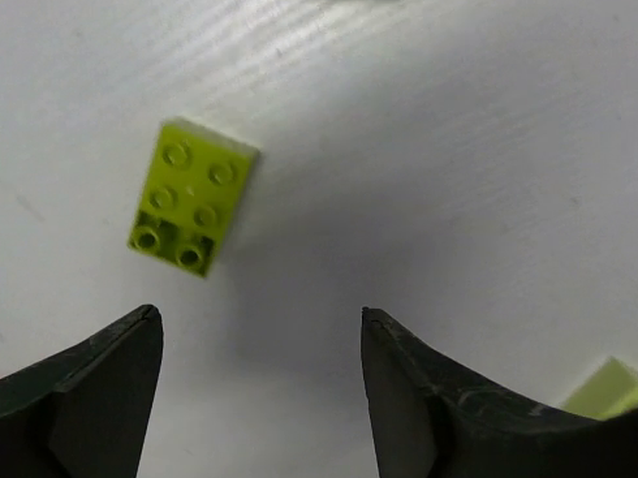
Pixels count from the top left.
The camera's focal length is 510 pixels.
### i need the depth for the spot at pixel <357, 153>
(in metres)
~0.184 m.

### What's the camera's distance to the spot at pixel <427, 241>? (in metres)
~0.194 m.

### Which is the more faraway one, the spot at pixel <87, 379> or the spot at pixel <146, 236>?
The spot at pixel <146, 236>.

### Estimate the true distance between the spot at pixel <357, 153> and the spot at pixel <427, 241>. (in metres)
~0.042 m.

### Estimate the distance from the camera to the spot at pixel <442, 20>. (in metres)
~0.170 m.

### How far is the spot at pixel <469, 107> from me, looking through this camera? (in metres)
~0.178 m.

